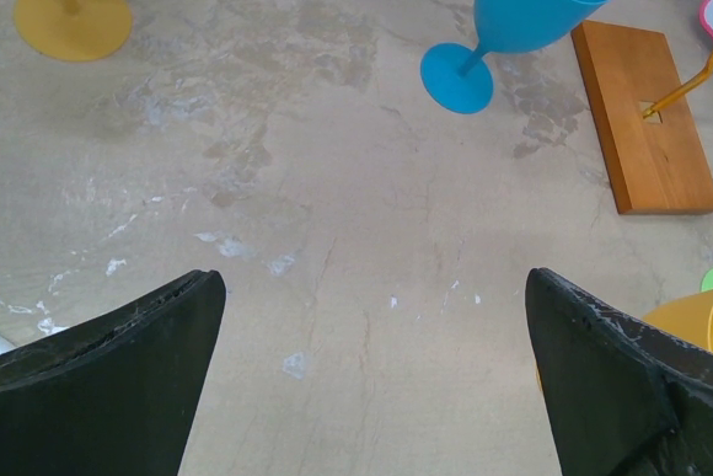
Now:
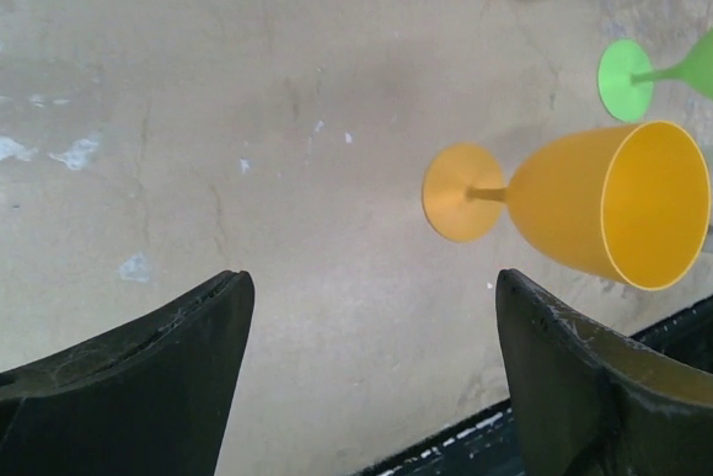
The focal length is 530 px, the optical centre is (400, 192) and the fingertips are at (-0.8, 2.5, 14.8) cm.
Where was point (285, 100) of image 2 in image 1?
[432, 258]
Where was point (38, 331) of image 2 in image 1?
[212, 395]
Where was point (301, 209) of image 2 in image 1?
[432, 350]
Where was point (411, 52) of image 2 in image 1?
[533, 242]
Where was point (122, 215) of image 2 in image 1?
[296, 319]
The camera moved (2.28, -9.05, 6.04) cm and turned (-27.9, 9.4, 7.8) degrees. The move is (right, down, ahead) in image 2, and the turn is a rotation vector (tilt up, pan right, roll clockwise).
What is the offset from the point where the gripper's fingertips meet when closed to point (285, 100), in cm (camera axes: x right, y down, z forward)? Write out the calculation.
Match in image 1: (432, 258)
Lens distortion: small
With the camera's turn undone = (432, 258) rotated by (27.9, -9.4, -7.8) degrees = (333, -8)
Shift in y = -8 - 100 = -108 px
Pixels from centre = -8 - 192 = -200 px
Depth = (focal length · move down - pixels from centre · move ahead) / shift = (530 · (-9.05) - (-200) · 6.04) / (-108) = (-4796.5 - (-1208)) / (-108) = -3588.5 / (-108) = 33.2 cm
Right of the camera = (x - centre x) · depth / focal length = (285 - 400) · 33.2 / 530 = -7.2 cm
Down from the camera = (y - centre y) · depth / focal length = (100 - 192) · 33.2 / 530 = -5.8 cm
Offset = (right, down, depth) - fingertips = (-7.2, -5.8, 33.2) - (-0.8, 2.5, 14.8) = (-6.4, -8.3, 18.4) cm
If I closed now, would that point be between the fingertips? no
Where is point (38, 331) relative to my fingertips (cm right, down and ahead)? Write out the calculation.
Match in image 1: (212, 395)
Lens distortion: small
With the camera's turn undone = (212, 395) rotated by (27.9, -9.4, -7.8) degrees = (137, 161)
Shift in y = 161 - 331 = -170 px
Pixels from centre = 161 - 192 = -31 px
Depth = (focal length · move down - pixels from centre · move ahead) / shift = (530 · (-9.05) - (-31) · 6.04) / (-170) = (-4796.5 - (-187.24)) / (-170) = -4609.26 / (-170) = 27.1 cm
Right of the camera ≈ -18.7 cm
Down from the camera ≈ 7.2 cm
Offset = (right, down, depth) - fingertips = (-18.7, 7.2, 27.1) - (-0.8, 2.5, 14.8) = (-17.9, 4.7, 12.3) cm
If I closed now, would that point be between the fingertips? no
